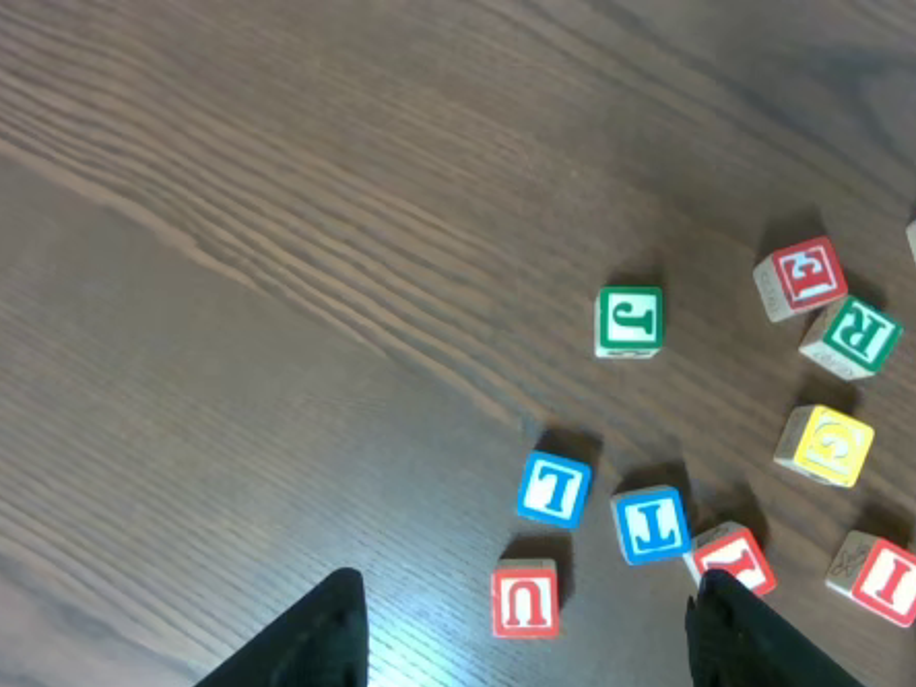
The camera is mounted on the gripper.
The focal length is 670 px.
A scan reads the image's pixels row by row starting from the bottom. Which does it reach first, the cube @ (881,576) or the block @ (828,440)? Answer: The cube.
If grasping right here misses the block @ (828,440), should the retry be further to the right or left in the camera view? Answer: Right.
